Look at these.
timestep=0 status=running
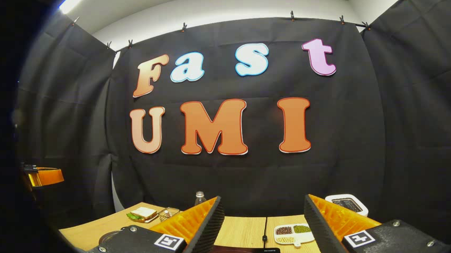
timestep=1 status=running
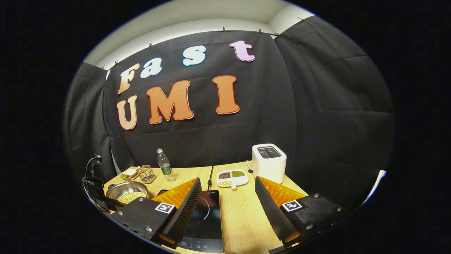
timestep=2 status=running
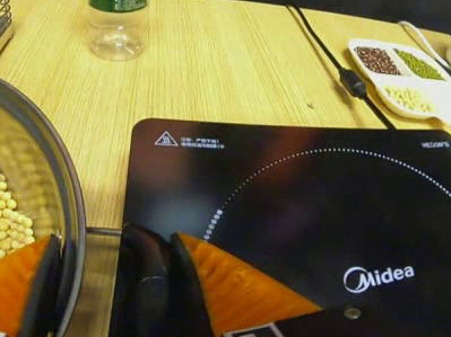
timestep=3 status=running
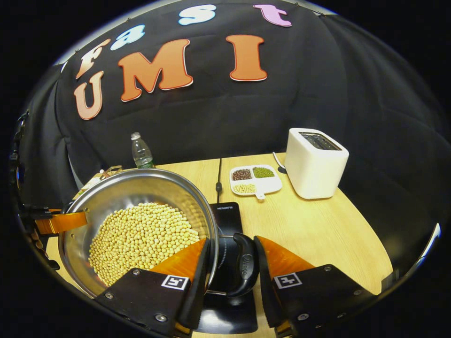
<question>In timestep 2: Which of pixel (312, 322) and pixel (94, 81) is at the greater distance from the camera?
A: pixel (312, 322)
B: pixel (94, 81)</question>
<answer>B</answer>
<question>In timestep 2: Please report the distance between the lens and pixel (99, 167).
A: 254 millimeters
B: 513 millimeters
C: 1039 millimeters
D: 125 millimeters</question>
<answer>A</answer>
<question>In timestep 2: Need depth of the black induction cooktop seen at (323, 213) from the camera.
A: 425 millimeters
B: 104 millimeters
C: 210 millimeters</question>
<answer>C</answer>
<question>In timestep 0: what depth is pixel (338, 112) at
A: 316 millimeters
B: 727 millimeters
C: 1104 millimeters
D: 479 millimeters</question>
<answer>B</answer>
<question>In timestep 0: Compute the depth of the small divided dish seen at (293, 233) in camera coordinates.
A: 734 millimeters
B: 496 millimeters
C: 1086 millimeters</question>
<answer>B</answer>
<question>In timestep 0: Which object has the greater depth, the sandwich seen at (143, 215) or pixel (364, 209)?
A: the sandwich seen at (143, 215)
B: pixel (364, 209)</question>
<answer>A</answer>
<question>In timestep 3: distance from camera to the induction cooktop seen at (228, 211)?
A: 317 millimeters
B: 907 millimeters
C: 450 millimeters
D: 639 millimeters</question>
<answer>A</answer>
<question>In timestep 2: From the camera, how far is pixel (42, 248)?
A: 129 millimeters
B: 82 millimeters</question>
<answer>A</answer>
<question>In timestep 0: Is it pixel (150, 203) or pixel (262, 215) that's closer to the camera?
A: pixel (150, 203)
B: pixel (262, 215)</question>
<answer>B</answer>
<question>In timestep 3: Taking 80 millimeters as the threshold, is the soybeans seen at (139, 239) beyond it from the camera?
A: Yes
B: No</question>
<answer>A</answer>
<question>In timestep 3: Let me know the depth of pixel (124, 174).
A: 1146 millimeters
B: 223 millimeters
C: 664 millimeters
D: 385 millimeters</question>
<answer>B</answer>
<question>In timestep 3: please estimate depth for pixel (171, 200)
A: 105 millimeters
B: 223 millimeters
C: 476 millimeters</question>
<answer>B</answer>
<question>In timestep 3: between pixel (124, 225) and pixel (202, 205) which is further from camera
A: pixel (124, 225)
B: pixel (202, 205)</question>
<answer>A</answer>
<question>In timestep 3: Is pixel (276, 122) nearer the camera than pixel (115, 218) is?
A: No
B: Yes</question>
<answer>A</answer>
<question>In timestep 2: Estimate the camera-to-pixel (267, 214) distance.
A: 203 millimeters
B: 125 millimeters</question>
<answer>A</answer>
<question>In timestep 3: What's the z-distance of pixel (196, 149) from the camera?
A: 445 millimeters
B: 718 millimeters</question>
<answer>B</answer>
